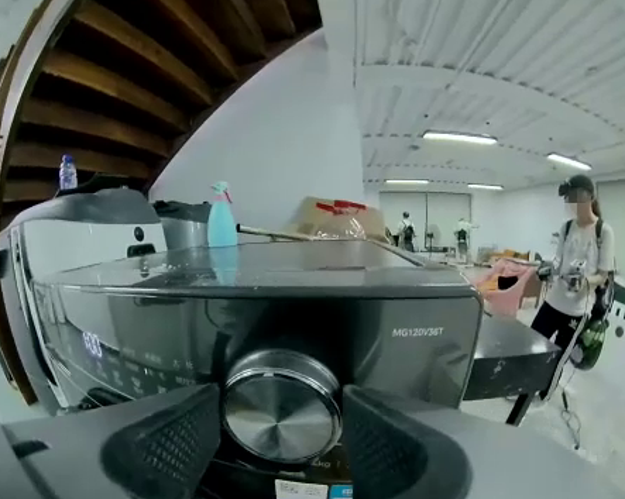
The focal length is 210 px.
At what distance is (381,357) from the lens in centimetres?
9.5

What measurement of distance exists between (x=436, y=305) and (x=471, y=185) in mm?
6872

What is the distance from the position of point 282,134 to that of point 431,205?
5552 mm

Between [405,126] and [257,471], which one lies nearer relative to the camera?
[257,471]

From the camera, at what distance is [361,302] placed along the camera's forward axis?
0.096 meters

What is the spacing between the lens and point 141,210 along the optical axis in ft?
2.093

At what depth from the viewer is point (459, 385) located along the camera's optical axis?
107mm

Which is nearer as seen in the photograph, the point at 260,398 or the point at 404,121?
the point at 260,398

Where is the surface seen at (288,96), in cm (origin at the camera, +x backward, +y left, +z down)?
(-151.8, 15.1, -119.0)

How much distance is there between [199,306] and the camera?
0.330 ft

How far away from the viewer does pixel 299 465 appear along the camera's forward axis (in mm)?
96

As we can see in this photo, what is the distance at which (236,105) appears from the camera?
149.5 centimetres

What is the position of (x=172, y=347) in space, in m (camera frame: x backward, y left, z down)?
(-0.101, 0.082, 0.057)

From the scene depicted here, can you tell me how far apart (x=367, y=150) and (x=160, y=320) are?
193.65 inches

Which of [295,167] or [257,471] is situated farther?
[295,167]

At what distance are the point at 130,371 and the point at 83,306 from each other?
2.88 inches

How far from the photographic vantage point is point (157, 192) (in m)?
1.616

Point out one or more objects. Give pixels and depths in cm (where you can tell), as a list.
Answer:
- small sticker (302, 492)
- brushed silver dial (282, 408): 8.0 cm
